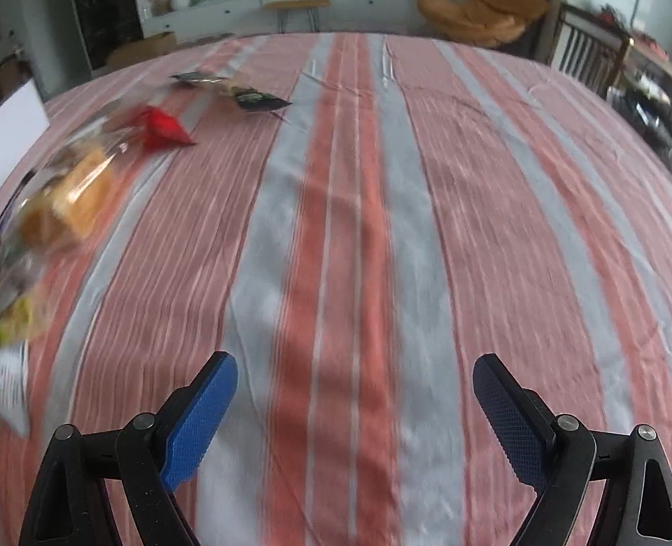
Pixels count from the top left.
**Question:** i need the depth for the spot at (483, 209)
Use centimetres. A rough figure will do.
**Answer:** 18

**Question:** What's the distance to the spot at (431, 33) from the camera position in centimetres? A rough figure will do.
**Answer:** 191

**Question:** Does the spot at (176, 239) lie farther from the camera than the spot at (142, 449)?
**Answer:** Yep.

**Question:** i need the depth for the spot at (450, 219)
Use centimetres. A rough figure will do.
**Answer:** 18

**Question:** Is the gap between the camera and the spot at (171, 179) smaller than 10 centimeters?
**Answer:** Nope.

**Question:** What is the distance between the camera and the spot at (314, 182) in centimetres? A rough figure will do.
**Answer:** 20

